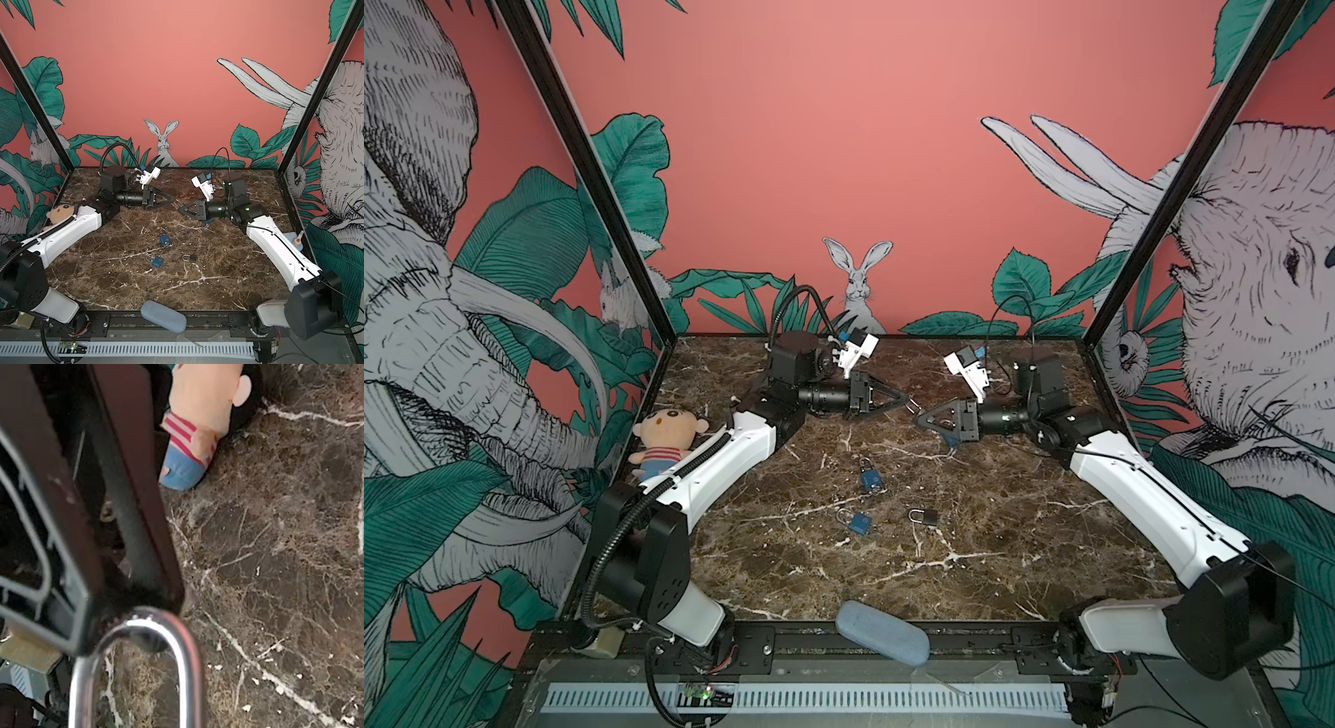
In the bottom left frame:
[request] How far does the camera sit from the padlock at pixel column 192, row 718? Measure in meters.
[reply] It's about 0.086 m away.
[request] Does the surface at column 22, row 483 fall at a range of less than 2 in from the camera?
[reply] no
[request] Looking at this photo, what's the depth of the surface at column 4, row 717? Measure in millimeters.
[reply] 488 mm from the camera.
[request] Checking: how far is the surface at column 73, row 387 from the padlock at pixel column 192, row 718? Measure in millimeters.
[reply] It's about 88 mm.
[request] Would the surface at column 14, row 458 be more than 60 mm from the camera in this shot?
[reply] yes
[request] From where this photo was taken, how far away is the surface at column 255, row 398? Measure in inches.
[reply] About 22.8 in from the camera.
